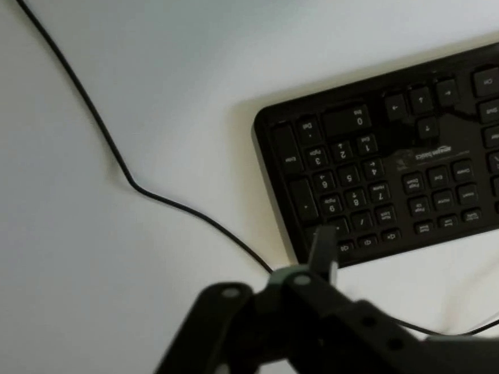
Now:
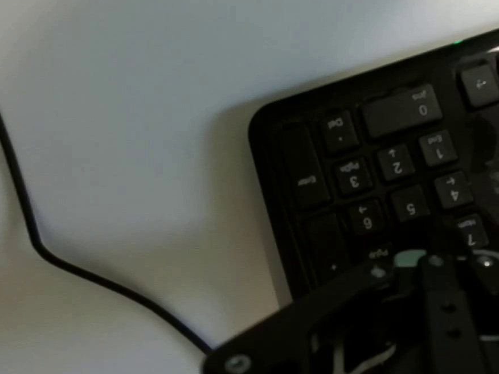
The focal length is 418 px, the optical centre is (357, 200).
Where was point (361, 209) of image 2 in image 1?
[321, 177]
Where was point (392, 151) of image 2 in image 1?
[340, 145]
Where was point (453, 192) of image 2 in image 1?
[373, 170]
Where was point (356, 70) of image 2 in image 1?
[321, 83]
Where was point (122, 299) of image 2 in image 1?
[185, 212]
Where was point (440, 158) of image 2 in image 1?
[367, 150]
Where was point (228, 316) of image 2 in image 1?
[246, 223]
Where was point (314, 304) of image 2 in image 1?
on the gripper
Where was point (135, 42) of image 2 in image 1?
[174, 54]
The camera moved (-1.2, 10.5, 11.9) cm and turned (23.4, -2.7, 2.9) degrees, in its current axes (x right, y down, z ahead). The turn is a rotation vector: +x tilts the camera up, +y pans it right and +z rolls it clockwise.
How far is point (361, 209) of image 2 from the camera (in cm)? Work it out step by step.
Match in image 1: (321, 177)
Lens distortion: small
Without the rotation = (321, 177) rotated by (-23.4, 2.7, -2.9) degrees = (343, 355)
Parallax in y = 355 − 209 = 146 px
Pixels from centre = 355 − 200 = 155 px
Depth = (focal length × move down − pixels from centre × move ahead) ÷ parallax = (418 × 10.5 − 155 × 11.9) ÷ 146 = (4389 − 1844.5) ÷ 146 = 2544.5 ÷ 146 = 17.4 cm
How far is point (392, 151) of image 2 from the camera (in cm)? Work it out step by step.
Match in image 1: (340, 145)
Lens distortion: small
Without the rotation = (340, 145) rotated by (-23.4, 2.7, -2.9) degrees = (361, 319)
Parallax in y = 319 − 151 = 168 px
Pixels from centre = 319 − 200 = 119 px
Depth = (focal length × move down − pixels from centre × move ahead) ÷ parallax = (418 × 10.5 − 119 × 11.9) ÷ 168 = (4389 − 1416.1) ÷ 168 = 2972.9 ÷ 168 = 17.7 cm
